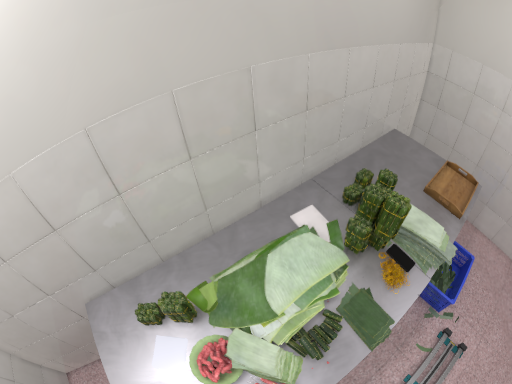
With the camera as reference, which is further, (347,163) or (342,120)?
(347,163)

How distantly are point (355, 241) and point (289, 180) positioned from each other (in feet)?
1.70

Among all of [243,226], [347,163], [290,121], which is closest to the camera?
[290,121]

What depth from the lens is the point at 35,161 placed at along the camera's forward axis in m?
0.55

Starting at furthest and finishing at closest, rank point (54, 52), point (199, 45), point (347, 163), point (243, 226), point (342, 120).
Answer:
1. point (347, 163)
2. point (342, 120)
3. point (243, 226)
4. point (199, 45)
5. point (54, 52)

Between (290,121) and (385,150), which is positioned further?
(385,150)

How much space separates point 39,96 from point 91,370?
1929mm

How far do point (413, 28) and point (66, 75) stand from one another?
200.2cm

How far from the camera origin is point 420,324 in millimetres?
1396

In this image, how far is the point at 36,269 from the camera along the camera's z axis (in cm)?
71.6

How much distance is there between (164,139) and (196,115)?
0.460 feet

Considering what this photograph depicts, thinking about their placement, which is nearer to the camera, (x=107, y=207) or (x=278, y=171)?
(x=107, y=207)

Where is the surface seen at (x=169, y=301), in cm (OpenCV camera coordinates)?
(-32.2, 40.7, 82.6)

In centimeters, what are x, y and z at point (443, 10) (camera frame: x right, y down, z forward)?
(158.4, -153.4, 126.8)

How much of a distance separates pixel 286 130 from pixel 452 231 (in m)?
1.11

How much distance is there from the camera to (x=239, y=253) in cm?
115.3

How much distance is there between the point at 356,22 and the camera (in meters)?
0.97

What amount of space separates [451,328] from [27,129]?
2.64 meters

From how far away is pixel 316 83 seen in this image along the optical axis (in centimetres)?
107.3

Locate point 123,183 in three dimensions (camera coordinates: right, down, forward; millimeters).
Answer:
(-474, -30, 804)

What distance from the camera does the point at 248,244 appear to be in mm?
1186

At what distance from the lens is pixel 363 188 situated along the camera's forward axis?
54.09 inches

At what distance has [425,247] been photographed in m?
1.06
